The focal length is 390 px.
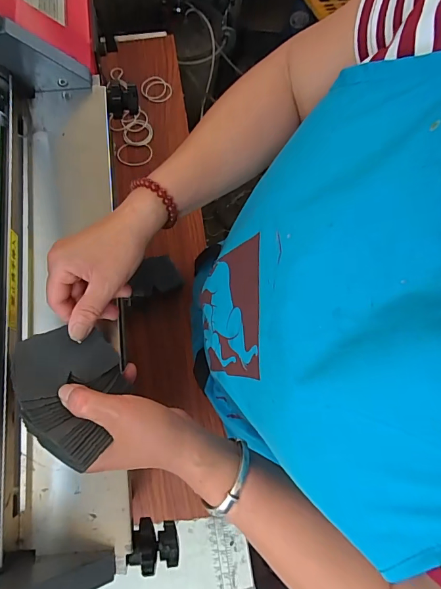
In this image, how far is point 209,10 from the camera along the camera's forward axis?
46.20 inches

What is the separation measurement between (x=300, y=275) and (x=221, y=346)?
114mm

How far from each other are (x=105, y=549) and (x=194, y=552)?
0.231 metres

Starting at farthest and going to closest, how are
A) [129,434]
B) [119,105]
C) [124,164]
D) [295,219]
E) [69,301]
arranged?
1. [124,164]
2. [119,105]
3. [69,301]
4. [129,434]
5. [295,219]

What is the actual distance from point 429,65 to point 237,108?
0.189 meters

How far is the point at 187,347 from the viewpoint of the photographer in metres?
0.614

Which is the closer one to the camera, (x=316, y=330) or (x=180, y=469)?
(x=316, y=330)

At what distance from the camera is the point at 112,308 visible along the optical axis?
35.5cm

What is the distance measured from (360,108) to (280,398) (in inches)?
6.45

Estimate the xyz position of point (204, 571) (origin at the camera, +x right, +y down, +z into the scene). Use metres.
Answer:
(-0.029, 0.362, 0.524)

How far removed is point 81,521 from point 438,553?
28.7 centimetres

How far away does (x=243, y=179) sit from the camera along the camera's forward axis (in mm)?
389

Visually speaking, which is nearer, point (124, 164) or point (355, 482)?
point (355, 482)

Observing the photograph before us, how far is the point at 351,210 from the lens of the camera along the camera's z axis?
0.210 meters

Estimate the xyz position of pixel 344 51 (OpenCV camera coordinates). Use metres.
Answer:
(0.093, -0.194, 0.332)

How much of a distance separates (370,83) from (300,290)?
115 mm

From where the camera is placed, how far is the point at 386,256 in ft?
0.651

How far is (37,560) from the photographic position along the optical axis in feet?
1.058

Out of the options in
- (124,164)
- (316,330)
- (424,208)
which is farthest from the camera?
(124,164)

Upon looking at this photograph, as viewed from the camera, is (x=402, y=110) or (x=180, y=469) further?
(x=180, y=469)

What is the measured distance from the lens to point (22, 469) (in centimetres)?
34.2

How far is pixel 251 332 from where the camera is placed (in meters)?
0.274

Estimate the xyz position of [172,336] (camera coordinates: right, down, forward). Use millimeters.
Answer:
(-81, 64, 604)
